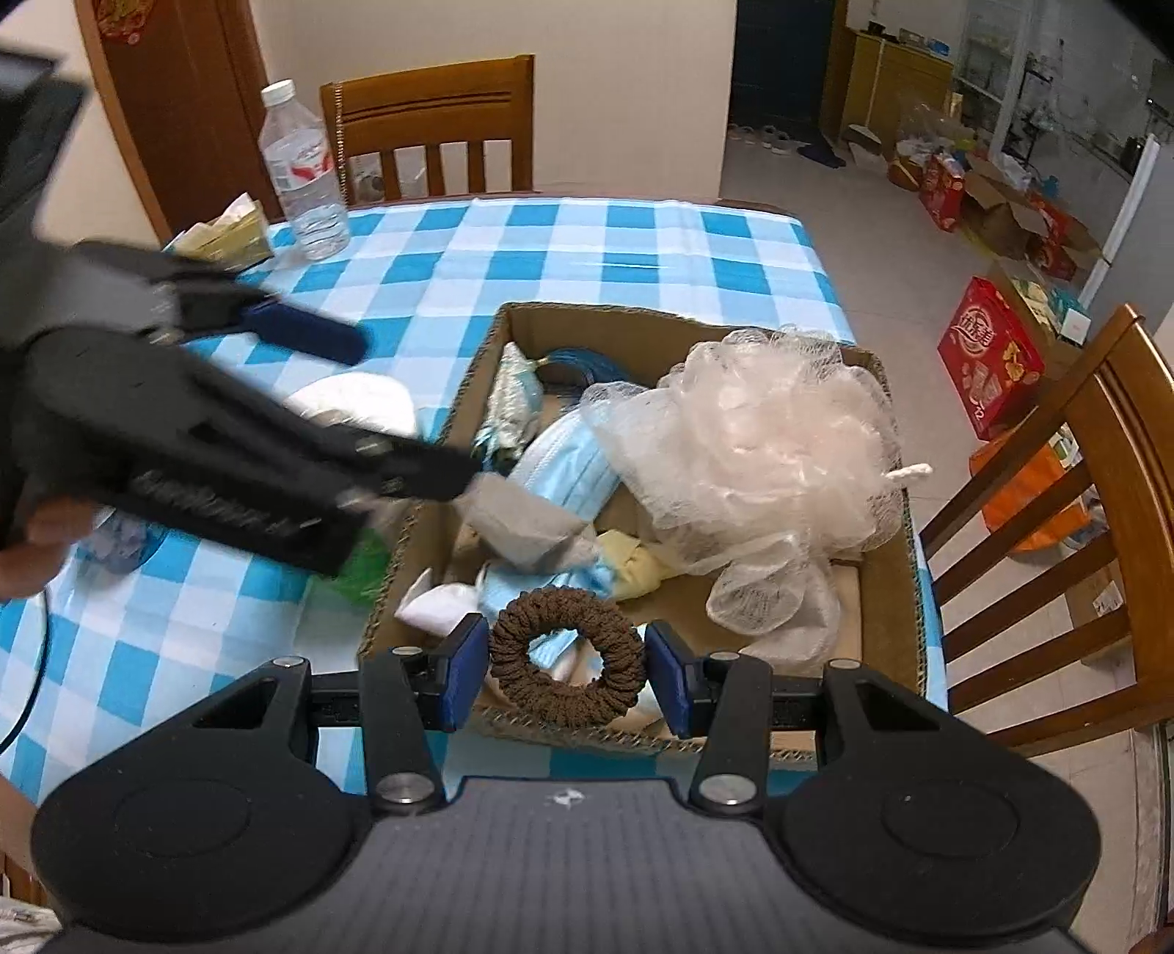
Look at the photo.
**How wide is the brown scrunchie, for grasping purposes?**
0.043 meters

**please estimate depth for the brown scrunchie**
0.143 meters

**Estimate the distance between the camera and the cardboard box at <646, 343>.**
0.345 meters

